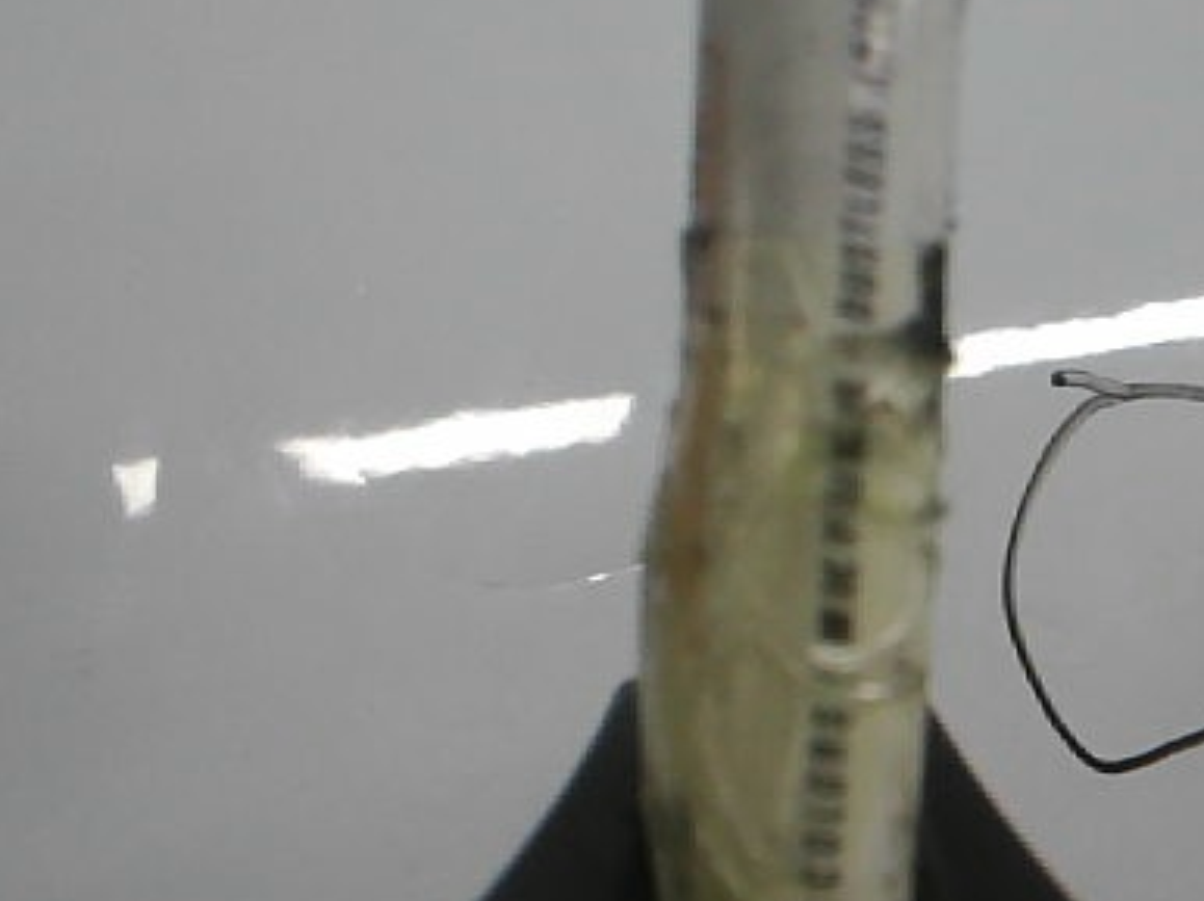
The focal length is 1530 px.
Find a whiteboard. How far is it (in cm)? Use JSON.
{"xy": [244, 144], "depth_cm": 30.2}
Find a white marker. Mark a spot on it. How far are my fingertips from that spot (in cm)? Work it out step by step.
Where the fingertips would meet: at (770, 798), depth ≈ 11.6 cm
White marker: at (821, 303), depth ≈ 6.9 cm
Ahead = object depth - fingertip depth = 6.9 - 11.6 = -4.7 cm
Right of the fingertips ≈ 0.3 cm
Down from the fingertips ≈ -3.6 cm
Straight-line distance = √(ahead² + right² + down²) = √((-4.7)² + 0.3² + (-3.6)²) = 5.9 cm
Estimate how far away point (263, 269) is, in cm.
30.3
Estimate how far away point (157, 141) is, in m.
0.29
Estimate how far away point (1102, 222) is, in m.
0.39
